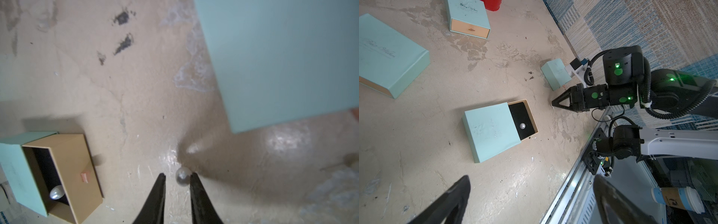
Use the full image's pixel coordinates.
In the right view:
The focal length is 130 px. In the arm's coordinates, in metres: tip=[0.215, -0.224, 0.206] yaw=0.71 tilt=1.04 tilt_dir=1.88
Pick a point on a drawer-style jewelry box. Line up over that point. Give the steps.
Drawer-style jewelry box: at (491, 131)
Spot straight below the gripper: (477, 176)
Offset right in the image ~ 0.004 m
Offset up in the image ~ 0.070 m
Image right, in the arm's axes = (cos(yaw), sin(yaw)) = (cos(0.71), sin(0.71)) = (0.758, 0.652)
Image up, in the arm's axes = (-sin(yaw), cos(yaw)) = (-0.652, 0.758)
Move = offset right * image right + offset up * image up = 0.004 * (0.758, 0.652) + 0.070 * (-0.652, 0.758) = (-0.043, 0.056) m
Target = tip + move = (0.215, -0.224) + (-0.043, 0.056) = (0.172, -0.168) m
Distance to move = sqrt((-0.043)**2 + 0.056**2) = 0.071 m
Lined up before the move (within 0.02 m)? 0.071 >= 0.02, so no
